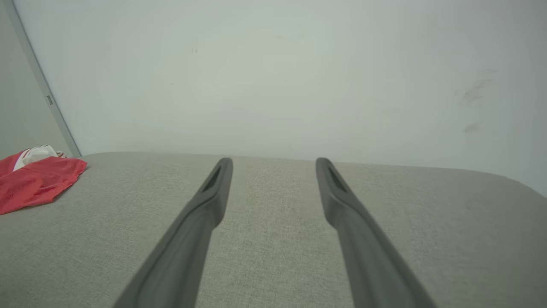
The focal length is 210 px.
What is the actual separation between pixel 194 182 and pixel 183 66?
422 millimetres

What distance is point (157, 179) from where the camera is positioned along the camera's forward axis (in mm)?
414

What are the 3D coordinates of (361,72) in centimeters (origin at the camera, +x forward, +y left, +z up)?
(52.8, -22.7, 20.3)

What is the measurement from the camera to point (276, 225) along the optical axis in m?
0.279

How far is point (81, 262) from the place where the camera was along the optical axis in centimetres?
24.5

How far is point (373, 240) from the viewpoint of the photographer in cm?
6.5

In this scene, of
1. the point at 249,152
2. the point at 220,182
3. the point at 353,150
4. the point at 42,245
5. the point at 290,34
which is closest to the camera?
the point at 220,182

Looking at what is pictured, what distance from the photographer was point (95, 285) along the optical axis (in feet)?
0.718

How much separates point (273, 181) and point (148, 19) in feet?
2.037

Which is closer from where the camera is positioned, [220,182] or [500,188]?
[220,182]

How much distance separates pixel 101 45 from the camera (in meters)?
0.678

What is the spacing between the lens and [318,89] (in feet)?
1.875

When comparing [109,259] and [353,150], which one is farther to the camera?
[353,150]

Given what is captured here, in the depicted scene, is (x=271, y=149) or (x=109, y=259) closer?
(x=109, y=259)

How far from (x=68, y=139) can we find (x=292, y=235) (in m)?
1.147

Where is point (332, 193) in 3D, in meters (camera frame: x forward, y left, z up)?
(0.082, -0.024, -0.016)

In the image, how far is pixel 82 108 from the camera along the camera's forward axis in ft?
2.694

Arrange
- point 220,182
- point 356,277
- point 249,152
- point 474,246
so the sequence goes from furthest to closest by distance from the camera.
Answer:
1. point 249,152
2. point 474,246
3. point 220,182
4. point 356,277

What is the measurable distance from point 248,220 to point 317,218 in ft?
0.314

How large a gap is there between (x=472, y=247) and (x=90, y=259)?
18.10 inches

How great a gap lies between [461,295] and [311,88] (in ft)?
1.654

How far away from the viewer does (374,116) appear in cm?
56.6

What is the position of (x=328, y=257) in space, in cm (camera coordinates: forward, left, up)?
(23.2, -6.3, -11.8)
